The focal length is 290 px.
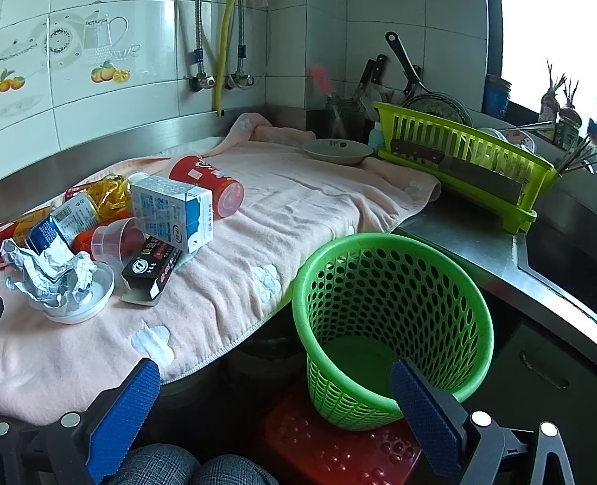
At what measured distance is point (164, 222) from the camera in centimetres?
29.7

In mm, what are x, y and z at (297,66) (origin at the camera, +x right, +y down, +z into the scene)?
(10, -540, 752)

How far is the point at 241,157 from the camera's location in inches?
26.14

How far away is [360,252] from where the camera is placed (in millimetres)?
424

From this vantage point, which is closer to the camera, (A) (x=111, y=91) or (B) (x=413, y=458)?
(B) (x=413, y=458)

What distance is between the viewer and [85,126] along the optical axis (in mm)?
477

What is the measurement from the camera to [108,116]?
51.4 cm

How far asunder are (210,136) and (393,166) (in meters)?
0.495

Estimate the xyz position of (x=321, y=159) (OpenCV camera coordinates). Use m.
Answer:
(0.057, -0.201, 0.667)

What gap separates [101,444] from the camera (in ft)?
0.165

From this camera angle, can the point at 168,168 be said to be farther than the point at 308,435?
Yes

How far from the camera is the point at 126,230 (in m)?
0.305

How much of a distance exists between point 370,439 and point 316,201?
1.360 ft

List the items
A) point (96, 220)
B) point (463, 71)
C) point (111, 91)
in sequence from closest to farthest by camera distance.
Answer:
point (96, 220) → point (111, 91) → point (463, 71)

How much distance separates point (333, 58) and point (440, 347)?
88.6 centimetres

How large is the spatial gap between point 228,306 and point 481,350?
0.303 metres

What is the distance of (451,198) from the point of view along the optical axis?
1.965 feet

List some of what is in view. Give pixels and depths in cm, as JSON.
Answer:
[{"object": "green basket", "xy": [393, 326], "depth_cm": 49.1}]
